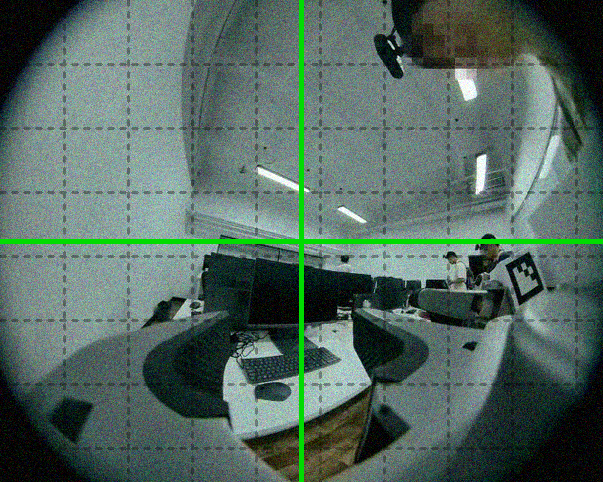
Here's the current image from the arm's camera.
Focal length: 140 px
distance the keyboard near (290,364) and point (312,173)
3.48 m

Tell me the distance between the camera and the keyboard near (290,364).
0.45 m

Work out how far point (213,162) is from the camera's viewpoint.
2.82 m

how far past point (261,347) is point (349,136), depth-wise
1.43 m

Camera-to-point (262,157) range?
2.77 m

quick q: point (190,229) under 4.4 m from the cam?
yep

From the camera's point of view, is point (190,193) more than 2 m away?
yep

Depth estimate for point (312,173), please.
3.21 m

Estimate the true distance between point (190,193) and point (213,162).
0.97 m

